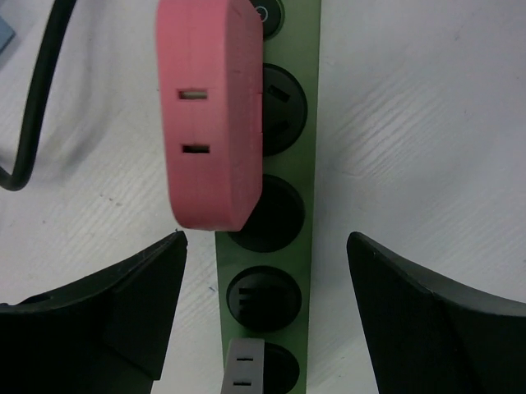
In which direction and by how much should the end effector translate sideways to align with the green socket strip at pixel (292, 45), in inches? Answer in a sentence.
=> With respect to the gripper tips, the lateral displacement of the green socket strip at pixel (292, 45) is 0.4 in right.
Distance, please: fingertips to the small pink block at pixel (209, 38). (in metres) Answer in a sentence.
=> The small pink block at pixel (209, 38) is located 0.091 m from the end effector's fingertips.
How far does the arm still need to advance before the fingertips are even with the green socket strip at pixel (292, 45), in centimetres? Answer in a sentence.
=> Ignoring sideways offset, the green socket strip at pixel (292, 45) is ahead of the fingertips along the gripper's pointing direction by 4.5 cm.
